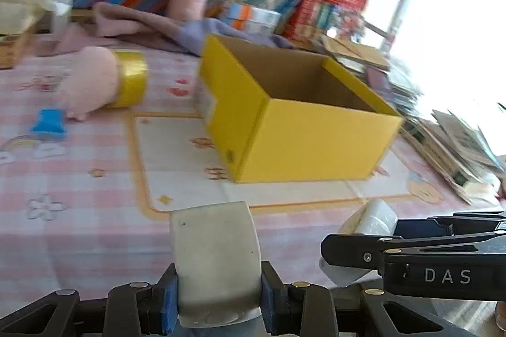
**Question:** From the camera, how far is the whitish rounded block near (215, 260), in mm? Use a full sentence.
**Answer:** The z-distance from the camera to the whitish rounded block near (215, 260) is 139 mm.

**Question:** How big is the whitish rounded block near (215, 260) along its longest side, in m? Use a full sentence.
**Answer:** In the real world, the longest dimension of the whitish rounded block near (215, 260) is about 0.055 m.

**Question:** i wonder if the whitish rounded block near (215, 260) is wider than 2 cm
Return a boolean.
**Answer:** true

